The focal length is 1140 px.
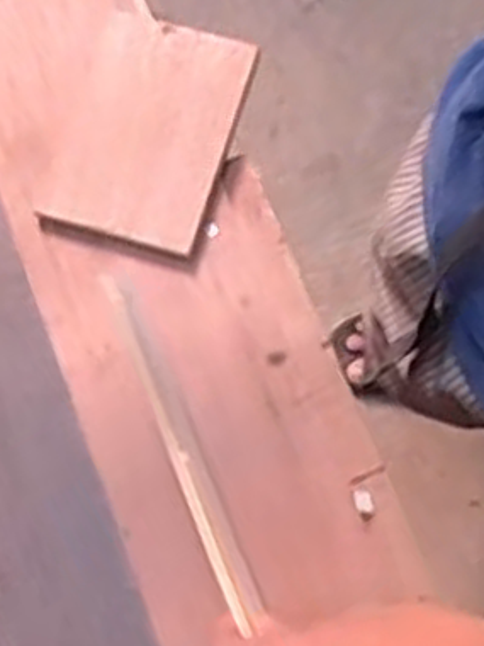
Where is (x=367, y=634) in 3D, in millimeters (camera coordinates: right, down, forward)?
(51, 125, 465)

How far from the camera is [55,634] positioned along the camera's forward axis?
0.579 meters

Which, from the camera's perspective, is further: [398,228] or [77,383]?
[398,228]

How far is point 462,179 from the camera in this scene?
0.582 metres

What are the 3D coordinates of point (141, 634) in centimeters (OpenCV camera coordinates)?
(-4.8, 15.2, 57.8)

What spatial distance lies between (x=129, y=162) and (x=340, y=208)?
92.2cm

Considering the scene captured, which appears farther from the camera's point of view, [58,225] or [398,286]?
[398,286]

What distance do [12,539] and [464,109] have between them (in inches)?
12.62

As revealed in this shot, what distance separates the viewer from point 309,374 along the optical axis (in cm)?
60.2

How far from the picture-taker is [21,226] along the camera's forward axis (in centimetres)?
63.7

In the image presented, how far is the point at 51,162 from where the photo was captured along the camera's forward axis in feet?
2.104

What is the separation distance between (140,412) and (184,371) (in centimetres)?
3.9

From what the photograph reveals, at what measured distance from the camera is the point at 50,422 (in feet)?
2.008

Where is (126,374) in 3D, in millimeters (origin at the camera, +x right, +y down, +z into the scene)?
(-60, 27, 610)

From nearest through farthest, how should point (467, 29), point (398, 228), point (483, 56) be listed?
point (483, 56) < point (398, 228) < point (467, 29)

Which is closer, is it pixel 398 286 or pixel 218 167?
pixel 218 167

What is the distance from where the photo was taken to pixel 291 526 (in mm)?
576

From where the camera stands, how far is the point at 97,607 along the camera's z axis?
582mm

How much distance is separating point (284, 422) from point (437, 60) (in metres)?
1.116

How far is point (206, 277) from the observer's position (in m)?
0.616

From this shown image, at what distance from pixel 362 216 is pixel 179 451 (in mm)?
1015

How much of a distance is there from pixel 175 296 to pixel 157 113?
10.8 centimetres

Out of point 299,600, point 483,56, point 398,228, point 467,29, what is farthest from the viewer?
point 467,29
